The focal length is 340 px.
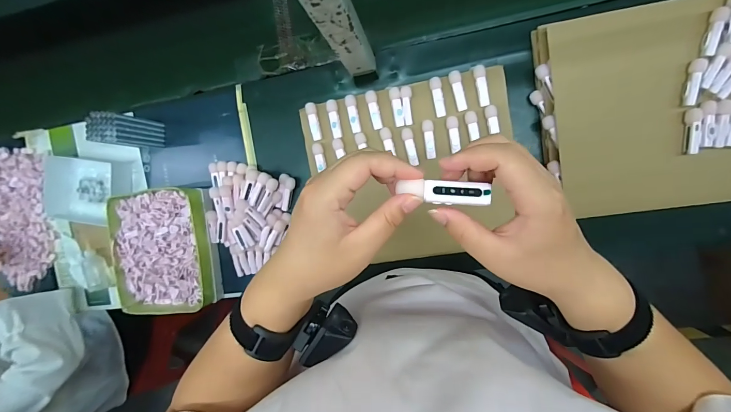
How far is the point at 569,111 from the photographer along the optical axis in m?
0.619

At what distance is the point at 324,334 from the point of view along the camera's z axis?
282mm

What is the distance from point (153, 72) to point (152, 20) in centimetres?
10.8

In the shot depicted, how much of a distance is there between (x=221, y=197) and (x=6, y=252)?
56.6cm

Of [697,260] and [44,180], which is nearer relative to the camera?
[44,180]

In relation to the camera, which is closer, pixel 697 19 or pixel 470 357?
pixel 470 357

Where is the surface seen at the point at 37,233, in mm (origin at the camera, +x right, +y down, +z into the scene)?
(-712, 60, 741)

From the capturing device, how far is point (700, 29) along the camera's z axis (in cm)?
46.8

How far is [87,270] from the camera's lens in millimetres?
711

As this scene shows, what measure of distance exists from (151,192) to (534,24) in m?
0.743

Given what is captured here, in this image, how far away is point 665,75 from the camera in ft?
1.641

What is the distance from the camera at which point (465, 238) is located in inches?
9.14

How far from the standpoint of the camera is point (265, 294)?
25.9 cm

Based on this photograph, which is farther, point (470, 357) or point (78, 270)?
point (78, 270)

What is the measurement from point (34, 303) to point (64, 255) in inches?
4.17

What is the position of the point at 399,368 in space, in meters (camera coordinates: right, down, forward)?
(0.026, 0.121, 0.251)

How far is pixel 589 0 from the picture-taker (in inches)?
21.64

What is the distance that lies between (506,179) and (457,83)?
38.3 centimetres

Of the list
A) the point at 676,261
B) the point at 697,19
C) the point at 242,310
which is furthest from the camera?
the point at 676,261

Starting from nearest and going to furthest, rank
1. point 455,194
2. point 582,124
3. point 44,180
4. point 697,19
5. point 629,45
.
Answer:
point 455,194 < point 697,19 < point 629,45 < point 582,124 < point 44,180

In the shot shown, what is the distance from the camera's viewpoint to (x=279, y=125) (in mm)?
656

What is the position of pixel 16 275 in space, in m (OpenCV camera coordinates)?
(-0.790, 0.157, 0.774)

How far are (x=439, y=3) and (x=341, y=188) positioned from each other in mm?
668
